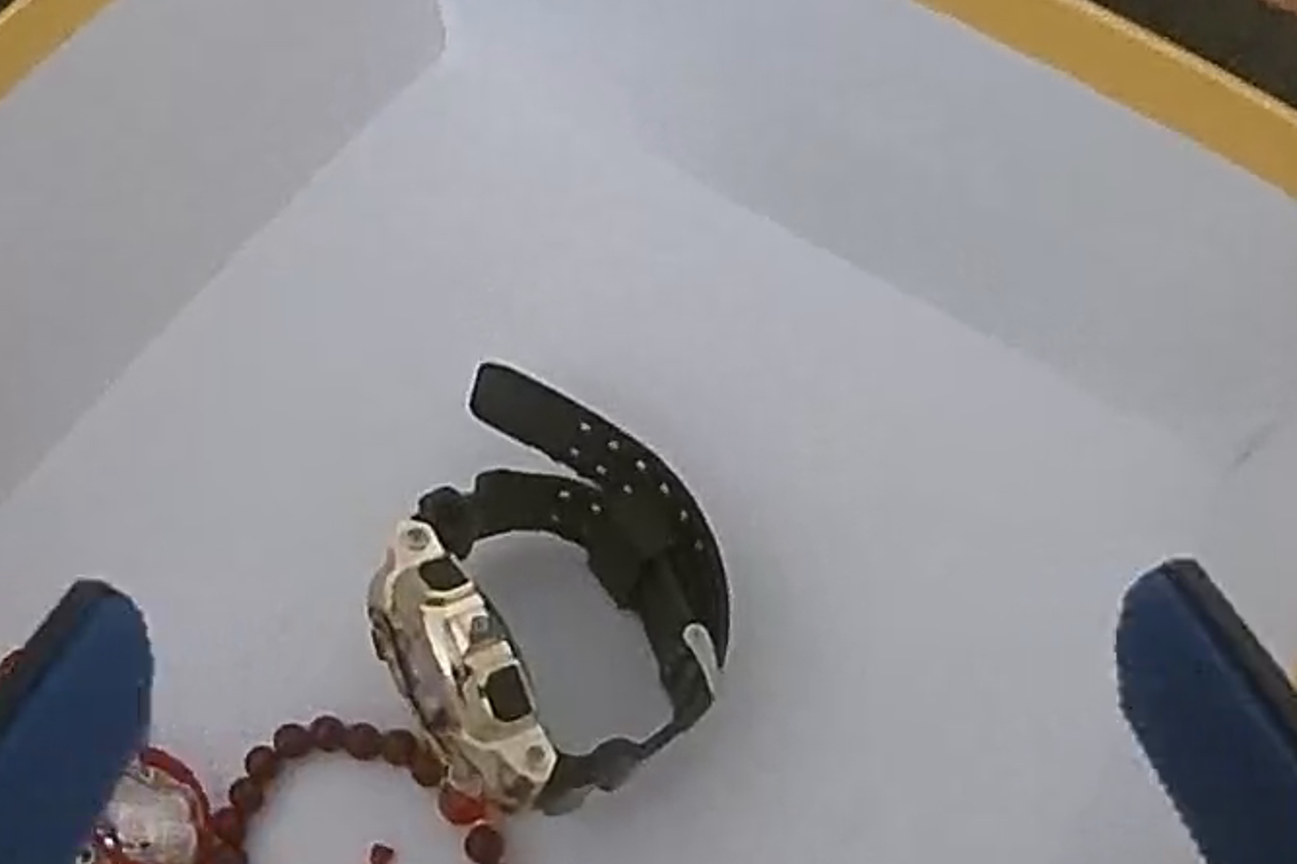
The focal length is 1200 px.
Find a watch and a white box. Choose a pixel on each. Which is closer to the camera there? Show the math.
Watch: at (618, 503), depth: about 23.3 cm
White box: at (985, 309), depth: about 27.0 cm
Compare the depths: 23.3 < 27.0
Answer: watch
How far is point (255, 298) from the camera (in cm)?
29.0
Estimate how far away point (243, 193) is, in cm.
28.6
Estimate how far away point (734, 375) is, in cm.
27.7
